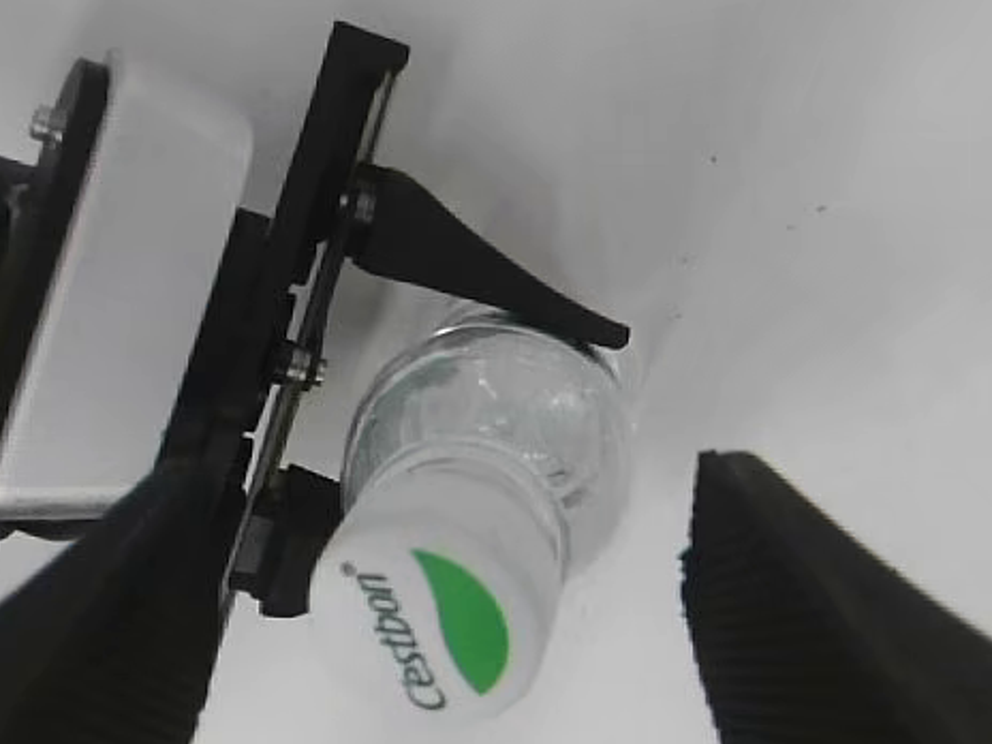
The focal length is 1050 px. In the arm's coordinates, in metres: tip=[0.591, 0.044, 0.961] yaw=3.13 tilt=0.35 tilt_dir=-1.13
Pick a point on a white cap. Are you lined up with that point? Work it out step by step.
White cap: pixel (435, 584)
Spot straight below the gripper: (475, 491)
Error right in the picture ~ -0.004 m
Error up in the picture ~ -0.010 m
Picture right, in the arm's axes = (cos(yaw), sin(yaw)) = (cos(3.13), sin(3.13)) = (-1.000, 0.012)
Picture up, in the arm's axes = (-sin(yaw), cos(yaw)) = (-0.012, -1.000)
Move = error right * picture right + error up * picture up = -0.004 * (-1.000, 0.012) + (-0.010) * (-0.012, -1.000) = (0.004, 0.010) m
New position = tip + move = (0.591, 0.044) + (0.004, 0.010) = (0.595, 0.054) m
Length of the move = sqrt(0.004**2 + 0.010**2) = 0.011 m
Lined up (within 0.02 m)? 0.011 < 0.02, so yes
